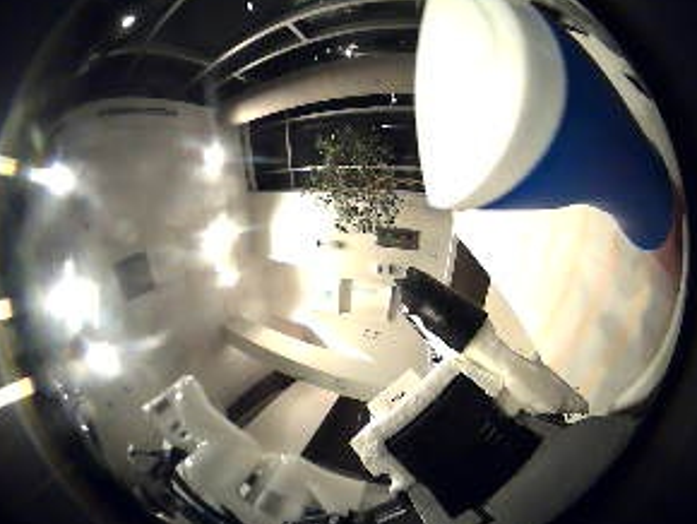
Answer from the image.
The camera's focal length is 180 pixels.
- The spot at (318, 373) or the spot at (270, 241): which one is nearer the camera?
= spot at (318, 373)
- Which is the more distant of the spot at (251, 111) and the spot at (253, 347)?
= spot at (253, 347)
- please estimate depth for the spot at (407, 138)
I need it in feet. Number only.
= 8.1
